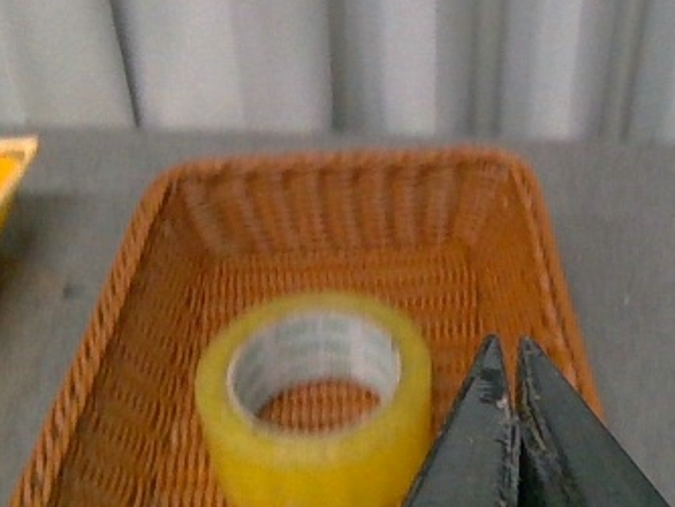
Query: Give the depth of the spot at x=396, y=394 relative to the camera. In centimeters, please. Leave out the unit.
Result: 38.1
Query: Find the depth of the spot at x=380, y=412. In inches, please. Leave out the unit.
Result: 14.6
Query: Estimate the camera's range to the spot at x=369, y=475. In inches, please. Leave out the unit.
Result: 14.4
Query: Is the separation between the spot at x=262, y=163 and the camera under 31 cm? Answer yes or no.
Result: no
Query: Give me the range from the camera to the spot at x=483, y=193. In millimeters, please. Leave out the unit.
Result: 530
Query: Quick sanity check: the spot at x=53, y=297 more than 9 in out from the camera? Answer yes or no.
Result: yes
